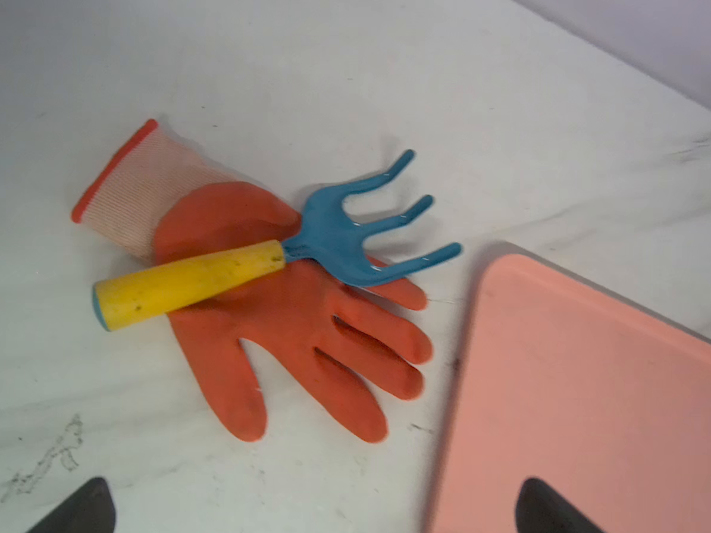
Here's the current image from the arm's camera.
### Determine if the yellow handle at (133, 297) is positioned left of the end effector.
yes

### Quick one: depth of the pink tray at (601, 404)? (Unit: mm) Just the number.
300

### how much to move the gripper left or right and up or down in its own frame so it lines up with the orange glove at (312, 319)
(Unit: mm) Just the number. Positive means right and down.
-5, 41

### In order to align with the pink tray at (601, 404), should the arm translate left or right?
right

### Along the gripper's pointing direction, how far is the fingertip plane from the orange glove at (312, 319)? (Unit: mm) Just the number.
137

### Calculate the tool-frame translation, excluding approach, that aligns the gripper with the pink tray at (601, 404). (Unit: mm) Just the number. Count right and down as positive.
210, 128

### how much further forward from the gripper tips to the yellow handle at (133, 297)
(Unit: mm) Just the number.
111

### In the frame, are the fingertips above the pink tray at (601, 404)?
no

